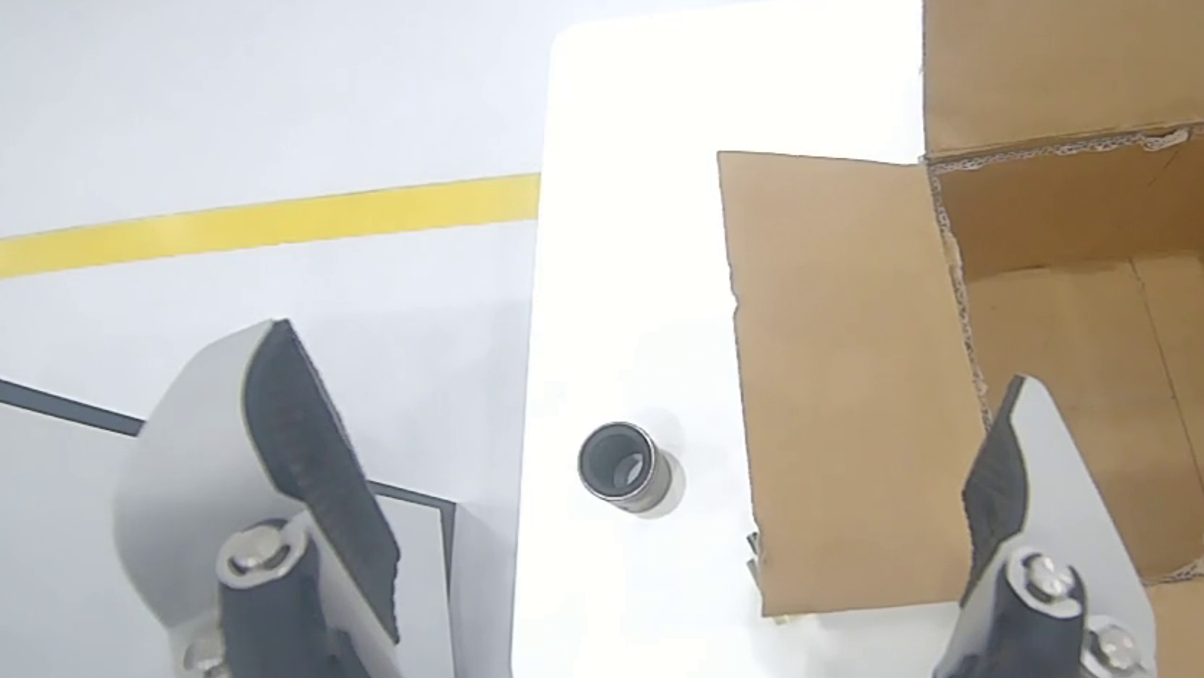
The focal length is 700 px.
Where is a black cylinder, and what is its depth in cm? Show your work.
Pixel: (625, 468)
Endpoints: (600, 496), (653, 442)
Size in pixels = sqrt((653 - 600)**2 + (496 - 442)**2) = 76 px
Actual size ~ 4.7 cm
Depth = focal length * actual size / size in pixels = 700 * 4.7 / 76 = 43.3 cm
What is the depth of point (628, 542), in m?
0.496
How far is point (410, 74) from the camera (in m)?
1.459
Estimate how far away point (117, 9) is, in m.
1.637
